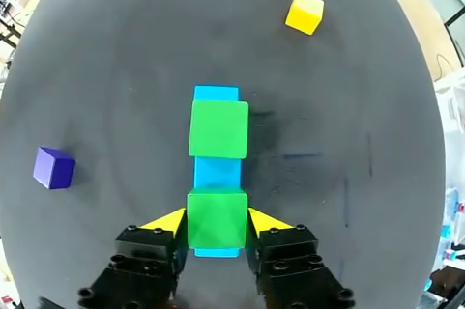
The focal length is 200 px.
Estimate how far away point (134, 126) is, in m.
0.163
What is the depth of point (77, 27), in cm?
18.3
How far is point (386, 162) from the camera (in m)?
0.158
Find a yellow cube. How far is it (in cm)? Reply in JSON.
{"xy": [305, 17], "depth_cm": 16.0}
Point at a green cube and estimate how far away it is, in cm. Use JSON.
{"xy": [218, 126], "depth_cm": 10.3}
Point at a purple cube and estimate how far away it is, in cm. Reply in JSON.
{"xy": [55, 165], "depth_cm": 13.0}
